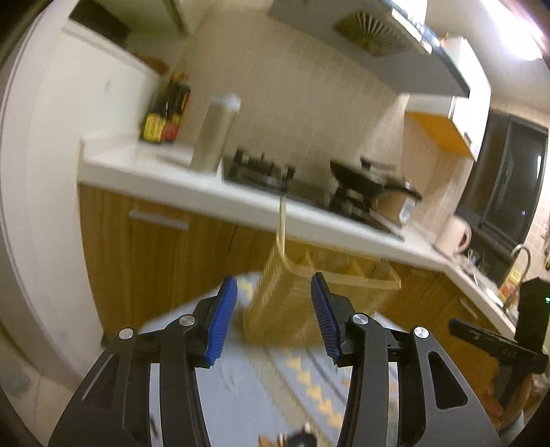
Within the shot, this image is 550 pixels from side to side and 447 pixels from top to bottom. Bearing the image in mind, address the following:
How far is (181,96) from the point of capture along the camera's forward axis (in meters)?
0.63

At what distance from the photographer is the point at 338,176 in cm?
82.7

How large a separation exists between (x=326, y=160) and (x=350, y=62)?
1.907ft

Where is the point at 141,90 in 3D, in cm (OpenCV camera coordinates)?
(-41.8, -43.0, 45.5)

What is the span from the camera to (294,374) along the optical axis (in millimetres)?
237

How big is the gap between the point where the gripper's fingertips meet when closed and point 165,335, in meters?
0.08

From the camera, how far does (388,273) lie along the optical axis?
10.95 inches

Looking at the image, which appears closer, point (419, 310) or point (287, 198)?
point (287, 198)

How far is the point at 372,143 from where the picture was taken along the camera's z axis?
1.05 m

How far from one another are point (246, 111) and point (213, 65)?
27.8 cm

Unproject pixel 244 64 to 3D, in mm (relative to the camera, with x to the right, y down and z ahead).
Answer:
(-138, -731, 731)

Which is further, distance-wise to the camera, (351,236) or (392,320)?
(392,320)

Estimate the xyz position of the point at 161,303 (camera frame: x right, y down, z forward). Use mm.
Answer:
(-326, 215, 519)

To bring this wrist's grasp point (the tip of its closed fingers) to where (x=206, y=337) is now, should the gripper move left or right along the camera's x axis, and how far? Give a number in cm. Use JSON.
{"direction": "left", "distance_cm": 2.5}

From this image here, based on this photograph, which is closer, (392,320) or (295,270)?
(295,270)

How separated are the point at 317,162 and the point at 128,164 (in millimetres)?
887

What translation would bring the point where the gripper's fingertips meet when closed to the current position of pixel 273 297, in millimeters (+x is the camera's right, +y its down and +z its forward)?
(-1, 39, 90)

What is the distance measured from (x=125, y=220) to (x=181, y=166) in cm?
19.2

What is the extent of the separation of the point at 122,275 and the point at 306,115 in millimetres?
990

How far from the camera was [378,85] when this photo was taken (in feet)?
2.90

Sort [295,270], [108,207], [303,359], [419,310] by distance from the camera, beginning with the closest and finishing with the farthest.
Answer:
[295,270], [303,359], [108,207], [419,310]

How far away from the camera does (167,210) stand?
40.0 centimetres

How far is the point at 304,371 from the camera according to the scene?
0.24m

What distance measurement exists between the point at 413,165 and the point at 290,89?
0.96 meters

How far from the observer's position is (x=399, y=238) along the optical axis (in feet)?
2.42

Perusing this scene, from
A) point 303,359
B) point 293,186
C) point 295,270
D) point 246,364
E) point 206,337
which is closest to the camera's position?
point 206,337

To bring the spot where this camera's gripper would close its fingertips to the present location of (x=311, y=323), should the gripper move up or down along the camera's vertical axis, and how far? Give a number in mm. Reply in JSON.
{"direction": "down", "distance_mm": 87}
